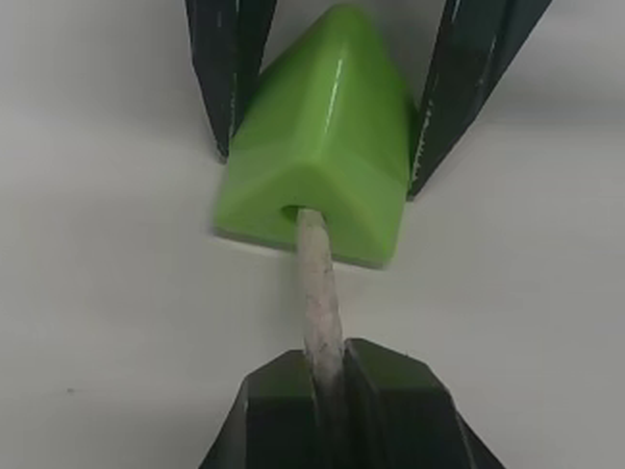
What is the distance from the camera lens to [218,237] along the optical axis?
13.4 centimetres

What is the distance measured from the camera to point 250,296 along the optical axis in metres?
0.129

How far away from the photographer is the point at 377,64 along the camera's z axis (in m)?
0.130

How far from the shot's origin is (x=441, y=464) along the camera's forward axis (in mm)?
67

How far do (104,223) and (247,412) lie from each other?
7.0cm

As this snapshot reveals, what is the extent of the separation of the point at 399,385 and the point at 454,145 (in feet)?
0.213

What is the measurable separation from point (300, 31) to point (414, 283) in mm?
56

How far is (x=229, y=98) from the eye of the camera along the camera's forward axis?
0.437ft

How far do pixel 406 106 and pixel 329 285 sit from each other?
41 millimetres

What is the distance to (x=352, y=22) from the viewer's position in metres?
0.129

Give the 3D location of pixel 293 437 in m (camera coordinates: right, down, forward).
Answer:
(-0.002, 0.019, 0.070)

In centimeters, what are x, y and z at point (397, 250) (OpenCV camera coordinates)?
(1.5, 0.3, 13.6)

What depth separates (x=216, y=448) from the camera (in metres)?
0.076

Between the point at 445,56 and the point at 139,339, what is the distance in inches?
2.62

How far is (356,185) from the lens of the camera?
12.3 centimetres

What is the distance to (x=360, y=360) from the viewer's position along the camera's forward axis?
86 mm

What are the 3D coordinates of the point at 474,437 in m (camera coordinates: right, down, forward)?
(0.015, 0.019, 0.072)

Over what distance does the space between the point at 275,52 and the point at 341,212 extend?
0.146 feet
